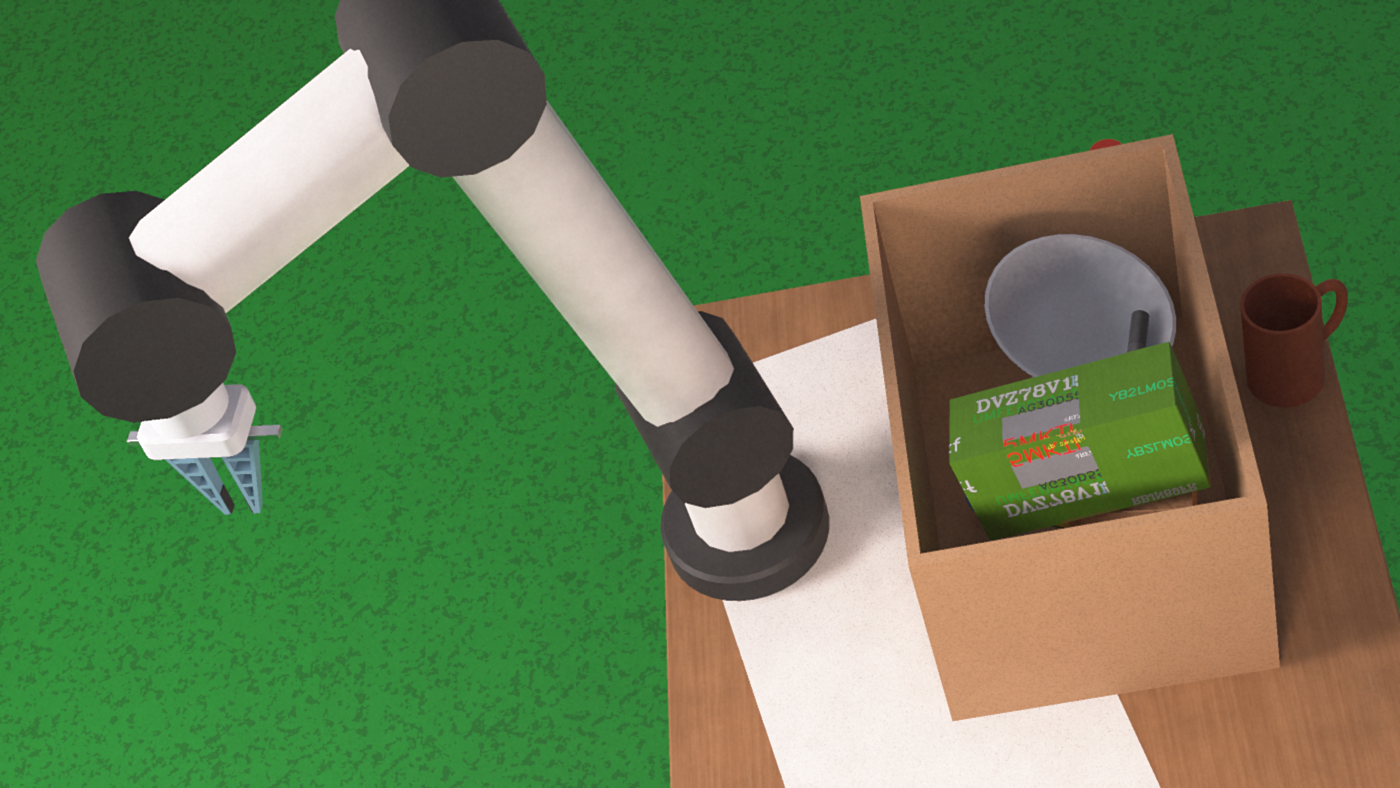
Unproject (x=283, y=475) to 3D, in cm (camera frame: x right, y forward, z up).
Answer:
(-61.3, 351.4, -12.0)

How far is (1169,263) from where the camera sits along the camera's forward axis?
6.747ft

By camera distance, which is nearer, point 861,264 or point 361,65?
point 361,65

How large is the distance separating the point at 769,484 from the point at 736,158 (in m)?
1.78

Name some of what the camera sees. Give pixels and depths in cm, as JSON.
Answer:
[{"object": "mug", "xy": [1287, 336], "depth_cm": 195.5}, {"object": "bowl", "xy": [1073, 302], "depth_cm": 195.8}]

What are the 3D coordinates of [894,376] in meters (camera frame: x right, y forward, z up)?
(0.151, 1.859, 0.014)

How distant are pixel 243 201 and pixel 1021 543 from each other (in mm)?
605

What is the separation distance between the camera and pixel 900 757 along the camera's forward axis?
1.90 meters

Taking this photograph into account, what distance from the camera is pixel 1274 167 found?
3448 millimetres

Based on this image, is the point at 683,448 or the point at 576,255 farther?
the point at 683,448

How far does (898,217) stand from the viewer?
2.00 m

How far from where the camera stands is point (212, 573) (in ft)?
11.24

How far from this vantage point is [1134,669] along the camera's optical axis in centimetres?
186.5

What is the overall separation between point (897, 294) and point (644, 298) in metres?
0.37

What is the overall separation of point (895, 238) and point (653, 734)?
4.053ft

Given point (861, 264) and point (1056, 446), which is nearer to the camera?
point (1056, 446)

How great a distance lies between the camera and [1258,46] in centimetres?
360.6

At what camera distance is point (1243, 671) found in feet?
6.15
